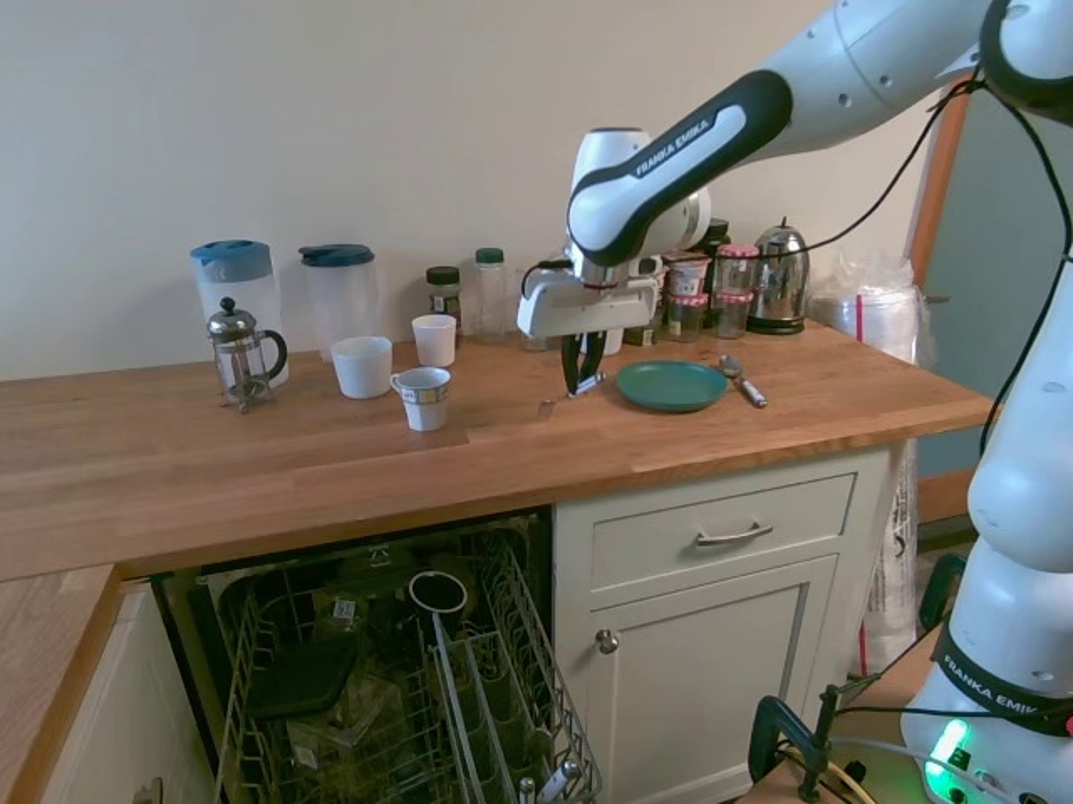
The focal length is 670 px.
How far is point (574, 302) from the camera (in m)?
0.869
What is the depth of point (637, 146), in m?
0.767
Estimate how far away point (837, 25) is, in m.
0.537
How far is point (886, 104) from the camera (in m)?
0.548
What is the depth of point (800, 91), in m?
0.567
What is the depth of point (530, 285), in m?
0.841
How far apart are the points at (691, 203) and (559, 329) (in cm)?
23.2
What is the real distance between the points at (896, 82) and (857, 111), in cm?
3.9
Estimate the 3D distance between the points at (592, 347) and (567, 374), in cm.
5.5
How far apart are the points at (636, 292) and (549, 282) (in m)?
0.137
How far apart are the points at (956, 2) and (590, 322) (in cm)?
50.4
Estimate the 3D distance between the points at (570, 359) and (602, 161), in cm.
26.6
